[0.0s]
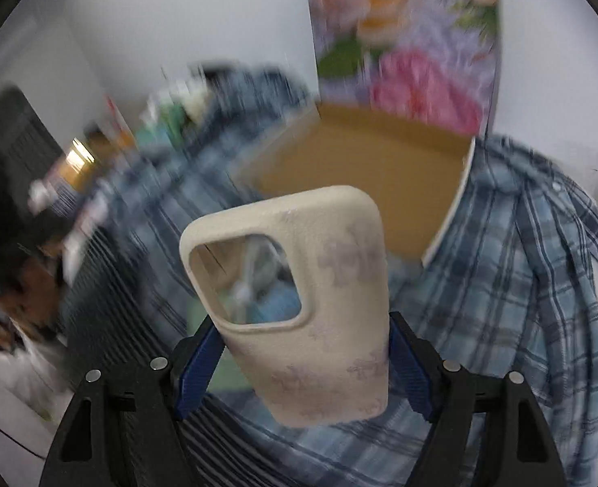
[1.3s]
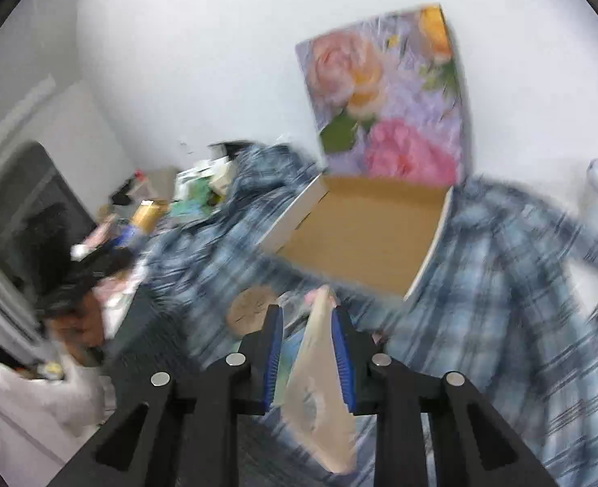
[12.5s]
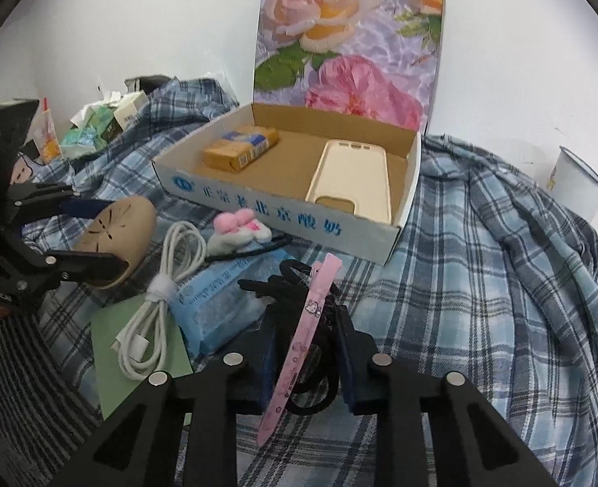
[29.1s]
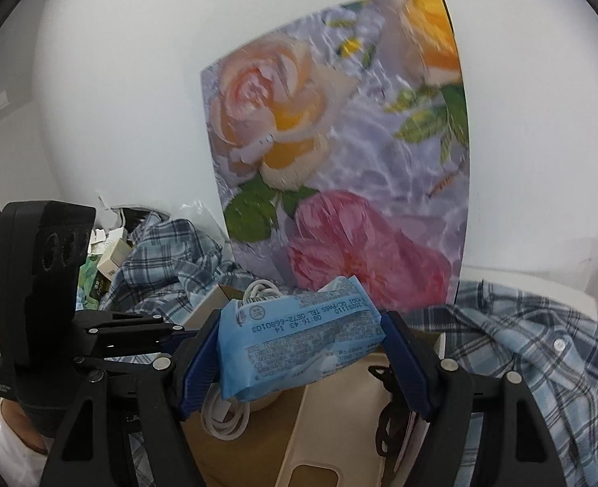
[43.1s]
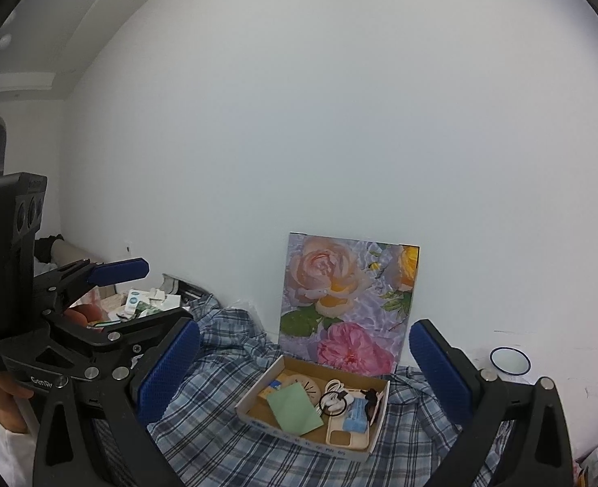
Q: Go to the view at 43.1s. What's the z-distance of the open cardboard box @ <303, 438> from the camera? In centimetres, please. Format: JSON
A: {"value_cm": 29}
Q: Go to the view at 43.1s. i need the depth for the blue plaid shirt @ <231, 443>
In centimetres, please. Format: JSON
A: {"value_cm": 31}
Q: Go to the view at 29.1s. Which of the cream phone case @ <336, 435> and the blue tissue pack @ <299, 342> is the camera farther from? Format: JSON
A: {"value": "cream phone case"}
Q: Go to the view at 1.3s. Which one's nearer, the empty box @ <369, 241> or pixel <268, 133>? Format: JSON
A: {"value": "empty box @ <369, 241>"}
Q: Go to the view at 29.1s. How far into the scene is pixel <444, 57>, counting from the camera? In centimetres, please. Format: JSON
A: {"value_cm": 12}
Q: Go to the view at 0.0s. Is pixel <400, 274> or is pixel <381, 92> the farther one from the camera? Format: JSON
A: {"value": "pixel <381, 92>"}
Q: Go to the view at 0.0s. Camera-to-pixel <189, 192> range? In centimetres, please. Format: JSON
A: {"value_cm": 35}
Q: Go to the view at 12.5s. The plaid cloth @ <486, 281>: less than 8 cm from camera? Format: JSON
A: {"value": false}
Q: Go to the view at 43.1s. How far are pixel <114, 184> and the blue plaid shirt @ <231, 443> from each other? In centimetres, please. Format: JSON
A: {"value_cm": 121}
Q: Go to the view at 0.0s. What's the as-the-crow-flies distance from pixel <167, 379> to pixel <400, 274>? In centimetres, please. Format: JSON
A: {"value_cm": 17}
